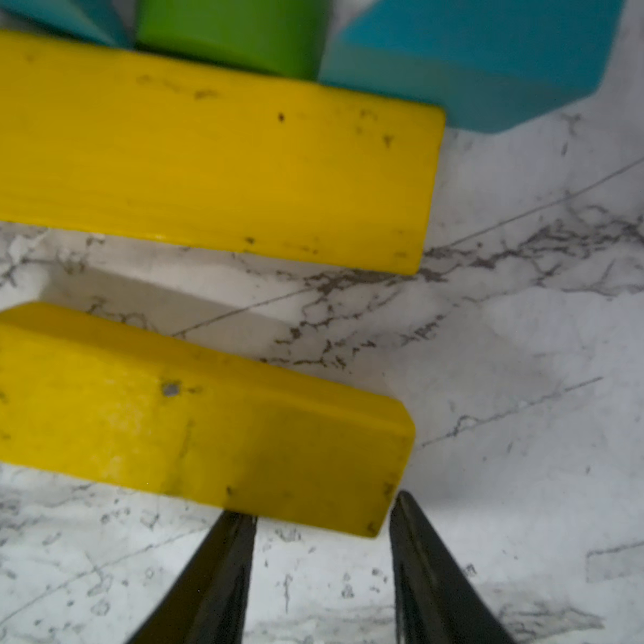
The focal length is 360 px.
To stop the yellow bar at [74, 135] from being pushed sideways into the green cylinder at [268, 36], which side of the yellow bar should a stopper go on, left or right, as the camera sees it?
Answer: right
If a finger tracing straight across the picture must touch the yellow bar before the green cylinder at [268, 36], does it start from the left or right?
Answer: left
If this photo were turned upside down, which would then appear lower in it: the yellow bar or the green cylinder at [268, 36]?
Answer: the green cylinder
